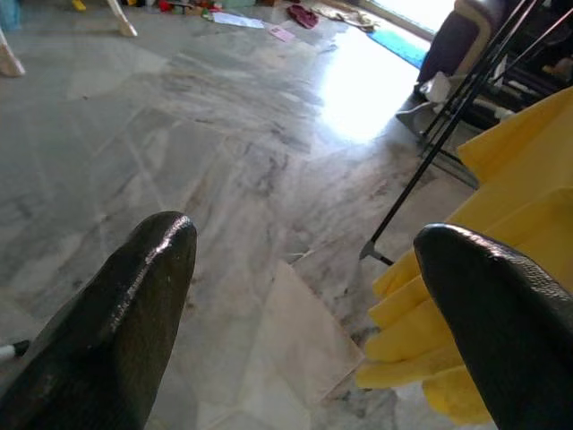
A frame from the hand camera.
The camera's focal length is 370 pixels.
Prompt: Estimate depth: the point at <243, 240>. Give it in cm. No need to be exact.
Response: 103

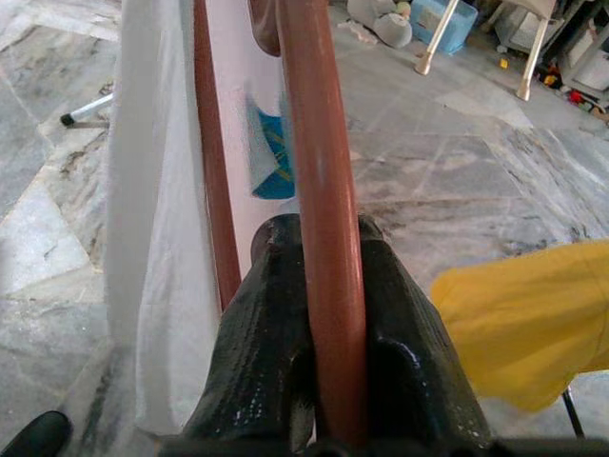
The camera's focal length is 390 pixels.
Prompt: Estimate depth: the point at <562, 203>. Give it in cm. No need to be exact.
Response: 137

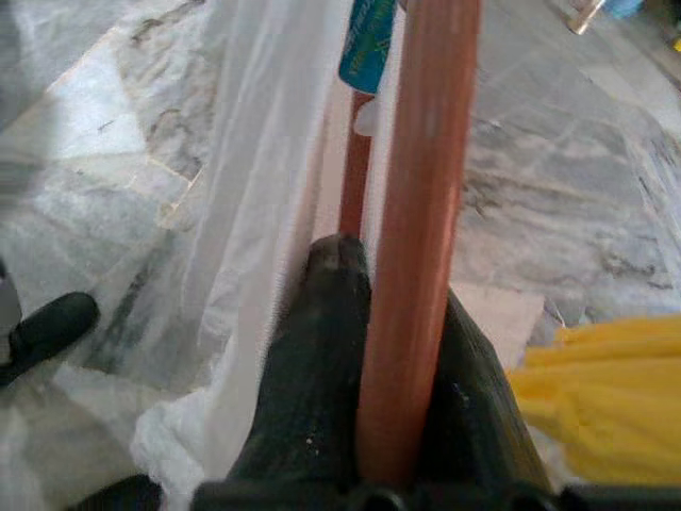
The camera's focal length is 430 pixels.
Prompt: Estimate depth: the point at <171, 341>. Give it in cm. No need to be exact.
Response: 73

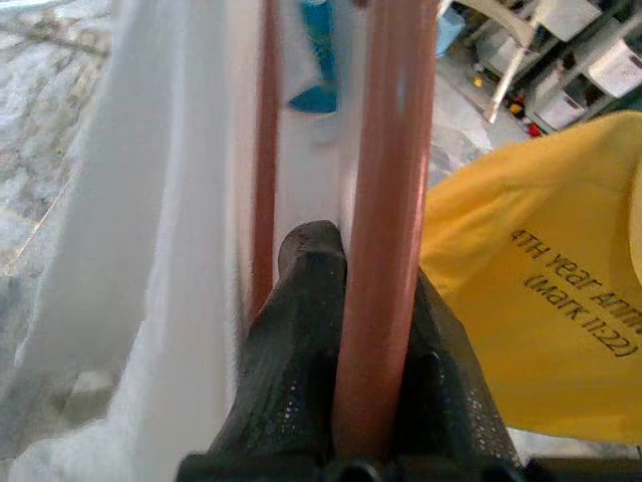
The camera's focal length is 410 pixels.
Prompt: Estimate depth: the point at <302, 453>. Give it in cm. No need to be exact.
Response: 6

